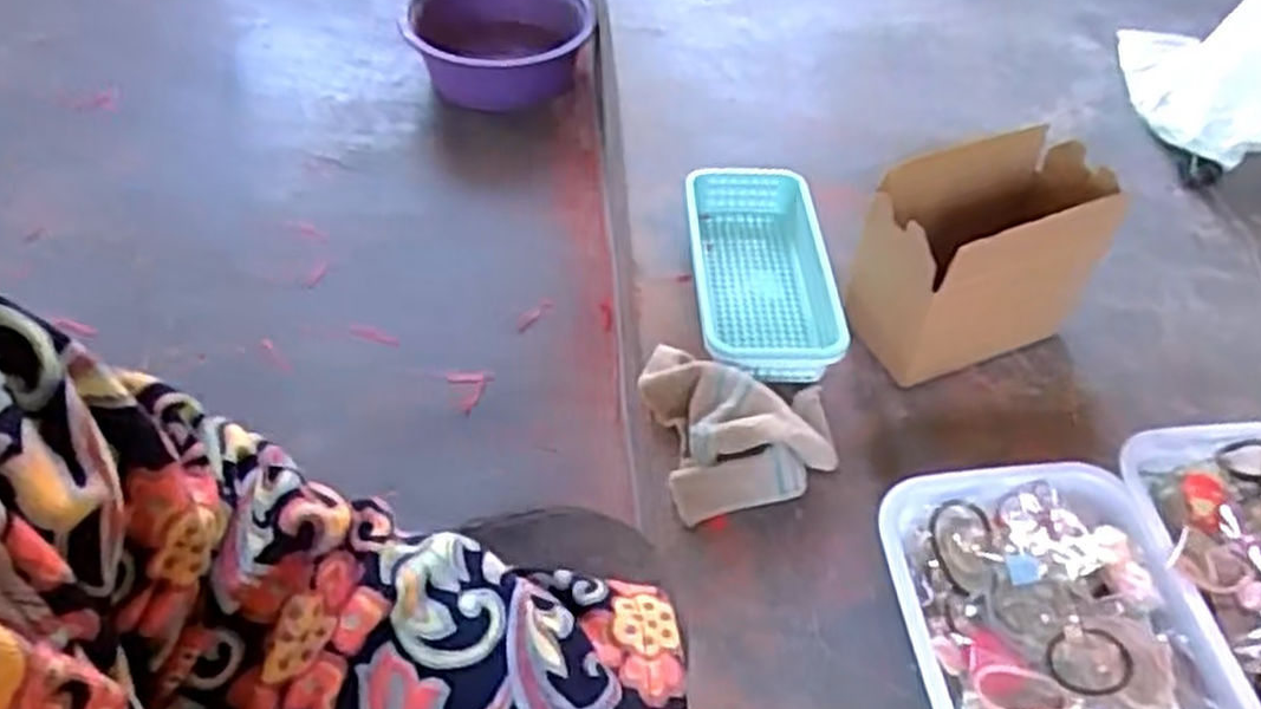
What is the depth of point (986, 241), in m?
0.79
